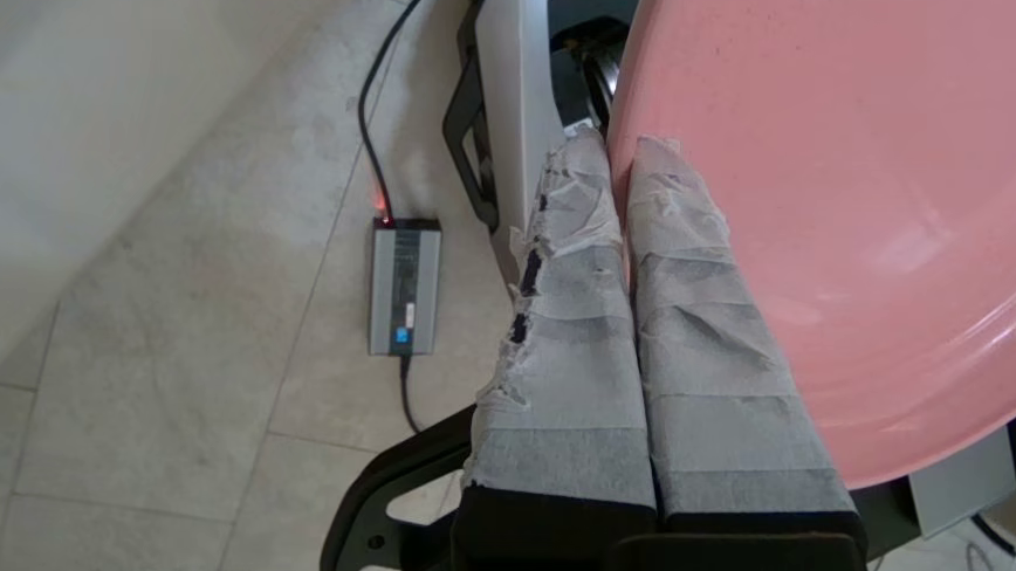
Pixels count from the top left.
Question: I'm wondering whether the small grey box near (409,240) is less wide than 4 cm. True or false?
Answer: False

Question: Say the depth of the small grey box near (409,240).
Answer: 112.5 cm

